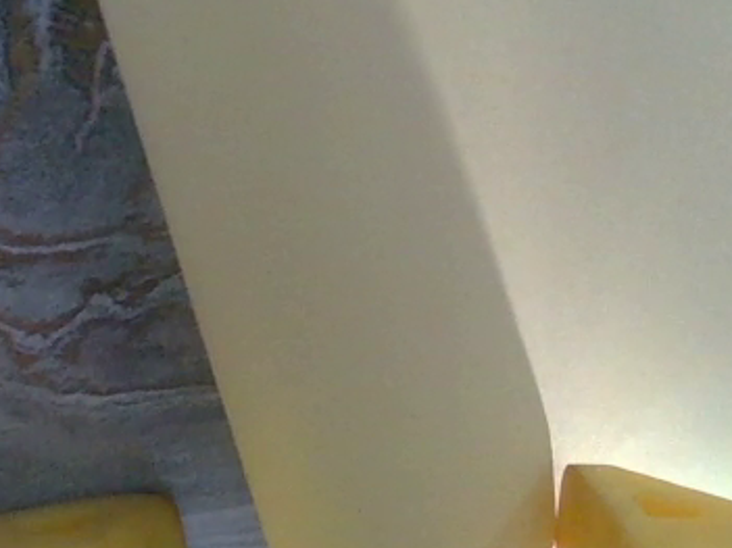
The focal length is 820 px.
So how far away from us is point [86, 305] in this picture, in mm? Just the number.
77
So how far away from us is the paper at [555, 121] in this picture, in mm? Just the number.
87
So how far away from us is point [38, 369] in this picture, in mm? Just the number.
78
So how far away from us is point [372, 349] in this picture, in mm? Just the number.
88
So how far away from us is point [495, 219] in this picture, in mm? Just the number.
89
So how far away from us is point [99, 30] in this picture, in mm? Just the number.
67
